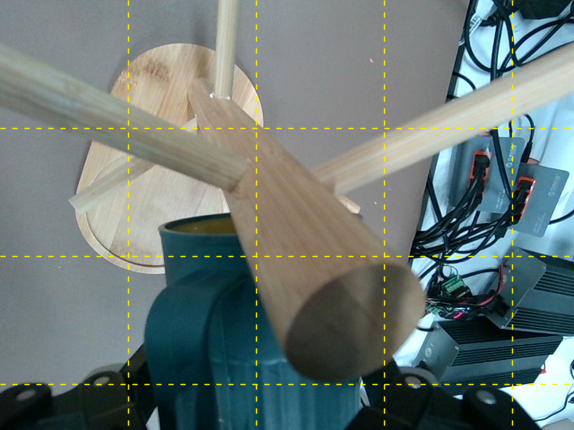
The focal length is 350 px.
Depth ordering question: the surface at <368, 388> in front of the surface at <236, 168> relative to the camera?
No.
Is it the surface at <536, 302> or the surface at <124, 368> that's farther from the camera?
The surface at <536, 302>.
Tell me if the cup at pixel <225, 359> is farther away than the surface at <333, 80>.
No.
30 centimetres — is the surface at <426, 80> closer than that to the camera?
No.
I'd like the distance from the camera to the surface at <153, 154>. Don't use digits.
Eight centimetres.
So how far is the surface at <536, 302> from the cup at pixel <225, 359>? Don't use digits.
Fifty-eight centimetres.
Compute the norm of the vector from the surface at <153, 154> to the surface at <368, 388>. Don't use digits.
Eleven centimetres.
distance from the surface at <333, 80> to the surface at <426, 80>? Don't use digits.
Eleven centimetres.
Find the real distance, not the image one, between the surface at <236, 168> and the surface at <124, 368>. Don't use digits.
Eight centimetres.
